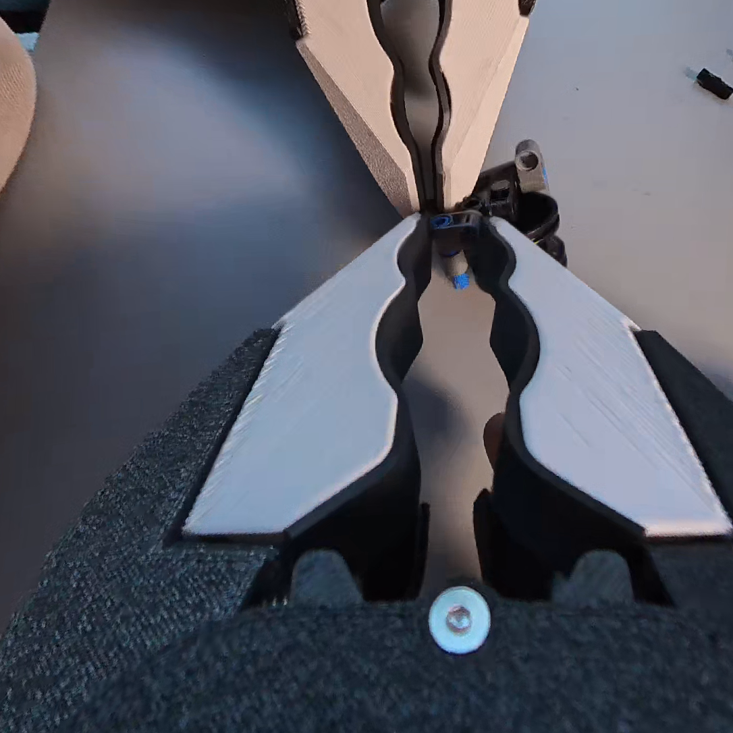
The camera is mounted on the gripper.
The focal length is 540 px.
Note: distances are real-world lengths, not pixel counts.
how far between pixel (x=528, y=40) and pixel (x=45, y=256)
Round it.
20 centimeters.
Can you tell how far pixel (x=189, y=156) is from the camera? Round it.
20 centimeters.
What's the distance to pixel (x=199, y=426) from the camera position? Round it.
8 centimeters.
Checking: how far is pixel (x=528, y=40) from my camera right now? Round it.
20 centimeters.
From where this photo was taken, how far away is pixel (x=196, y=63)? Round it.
22 centimeters.
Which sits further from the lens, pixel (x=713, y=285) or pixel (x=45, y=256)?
Pixel (x=45, y=256).
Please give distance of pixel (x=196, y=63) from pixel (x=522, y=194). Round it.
15 centimeters.
